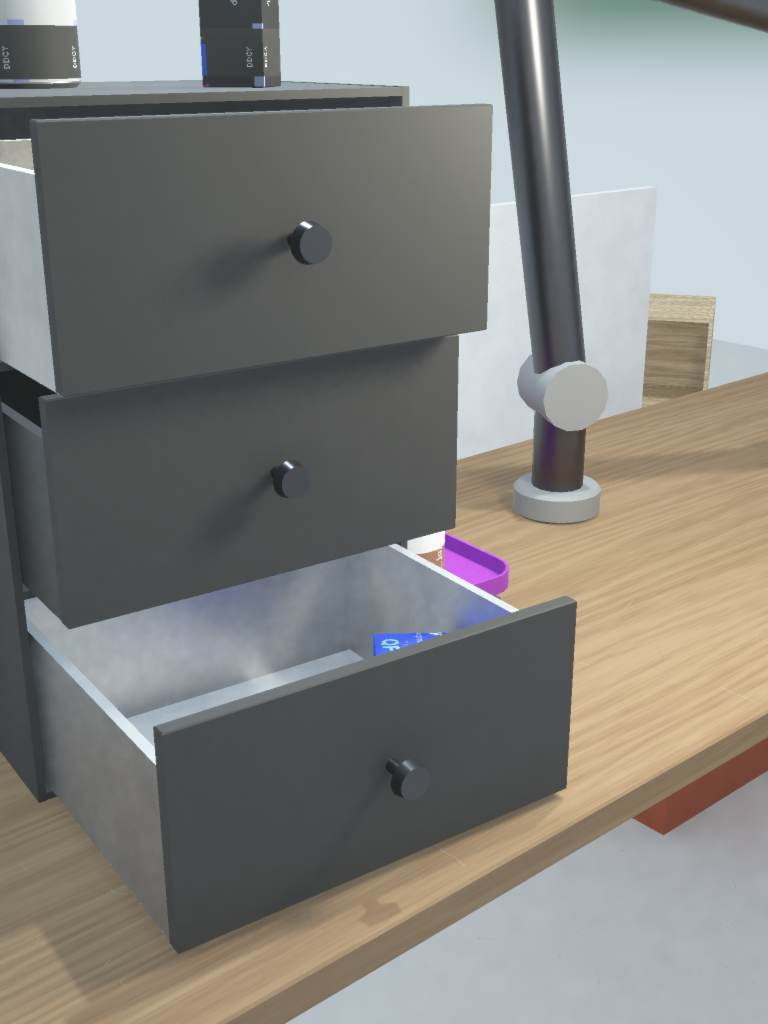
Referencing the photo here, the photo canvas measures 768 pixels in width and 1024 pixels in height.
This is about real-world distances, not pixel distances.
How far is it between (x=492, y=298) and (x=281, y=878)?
147.4 cm

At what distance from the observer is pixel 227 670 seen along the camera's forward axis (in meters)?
1.10

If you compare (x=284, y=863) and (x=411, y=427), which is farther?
(x=411, y=427)

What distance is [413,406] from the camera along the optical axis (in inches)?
37.32

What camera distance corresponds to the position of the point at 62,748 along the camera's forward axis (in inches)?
35.92

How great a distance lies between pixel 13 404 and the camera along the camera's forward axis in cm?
106.9

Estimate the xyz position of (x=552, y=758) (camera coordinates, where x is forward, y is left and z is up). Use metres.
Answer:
(0.937, -0.127, -0.185)

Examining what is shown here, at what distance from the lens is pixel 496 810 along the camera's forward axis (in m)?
0.92

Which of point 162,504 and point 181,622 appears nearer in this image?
point 162,504

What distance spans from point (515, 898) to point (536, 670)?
1.34m

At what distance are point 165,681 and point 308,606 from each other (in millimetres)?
148

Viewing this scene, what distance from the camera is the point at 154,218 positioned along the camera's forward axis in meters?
0.75

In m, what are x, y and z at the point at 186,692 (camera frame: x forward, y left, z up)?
(1.083, 0.172, -0.157)

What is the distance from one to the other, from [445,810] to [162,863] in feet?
0.69

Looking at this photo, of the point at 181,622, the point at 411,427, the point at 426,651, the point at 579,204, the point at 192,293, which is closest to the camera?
the point at 192,293

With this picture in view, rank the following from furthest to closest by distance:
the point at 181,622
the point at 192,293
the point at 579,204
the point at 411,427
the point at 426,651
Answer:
the point at 579,204 > the point at 181,622 > the point at 411,427 > the point at 426,651 > the point at 192,293

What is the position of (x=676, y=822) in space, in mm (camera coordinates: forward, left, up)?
(2294, -539, -572)

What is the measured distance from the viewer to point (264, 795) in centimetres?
78.6

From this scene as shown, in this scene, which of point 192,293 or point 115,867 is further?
point 115,867

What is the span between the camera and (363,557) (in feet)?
3.67

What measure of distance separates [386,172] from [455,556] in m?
0.64

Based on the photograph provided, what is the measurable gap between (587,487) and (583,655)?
0.38 m

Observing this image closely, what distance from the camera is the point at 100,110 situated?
1115 mm
